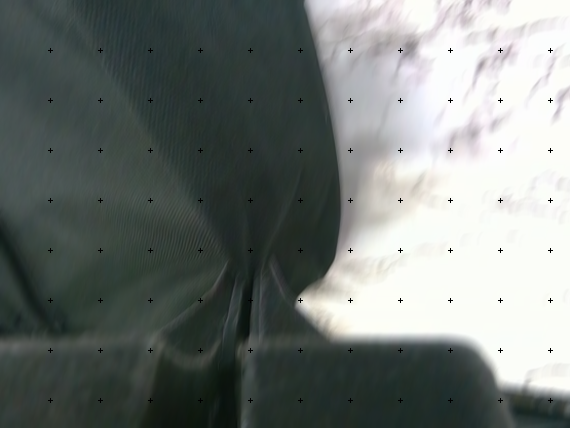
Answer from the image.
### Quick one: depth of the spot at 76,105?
Roughly 19 centimeters.

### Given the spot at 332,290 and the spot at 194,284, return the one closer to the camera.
The spot at 194,284 is closer to the camera.

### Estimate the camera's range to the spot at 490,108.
That's 17 centimeters.

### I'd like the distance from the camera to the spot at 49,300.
Roughly 25 centimeters.

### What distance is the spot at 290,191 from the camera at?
I'd estimate 15 centimeters.

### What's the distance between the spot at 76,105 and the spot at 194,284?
Around 10 centimeters.

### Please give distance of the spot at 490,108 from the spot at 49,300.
Roughly 27 centimeters.

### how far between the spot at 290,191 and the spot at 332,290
11 centimeters or so.

